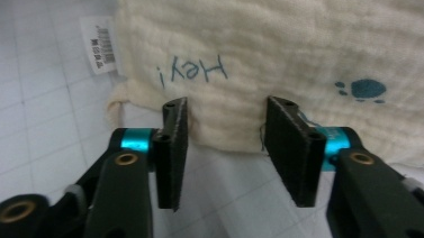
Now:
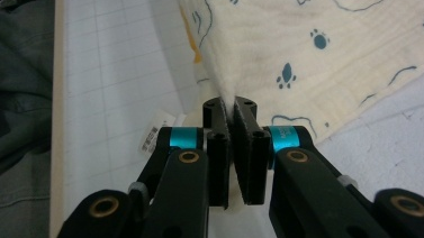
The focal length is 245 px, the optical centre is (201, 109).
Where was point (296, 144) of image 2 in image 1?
on the gripper
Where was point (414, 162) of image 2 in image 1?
out of view
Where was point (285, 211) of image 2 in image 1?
on the gripper
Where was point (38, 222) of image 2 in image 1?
out of view
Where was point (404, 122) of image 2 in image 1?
out of view
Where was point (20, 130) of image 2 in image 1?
out of view
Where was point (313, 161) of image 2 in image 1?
on the gripper
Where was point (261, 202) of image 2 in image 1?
on the gripper
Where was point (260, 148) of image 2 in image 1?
on the gripper
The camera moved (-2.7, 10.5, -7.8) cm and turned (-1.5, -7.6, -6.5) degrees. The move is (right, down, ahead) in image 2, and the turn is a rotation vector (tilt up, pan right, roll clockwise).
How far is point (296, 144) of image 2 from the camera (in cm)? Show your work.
Match in image 1: it moves with the camera, so can't triangulate
Depth ≈ 8.1 cm
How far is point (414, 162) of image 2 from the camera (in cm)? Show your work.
Match in image 1: out of view, so can't triangulate
Depth ≈ 12.5 cm
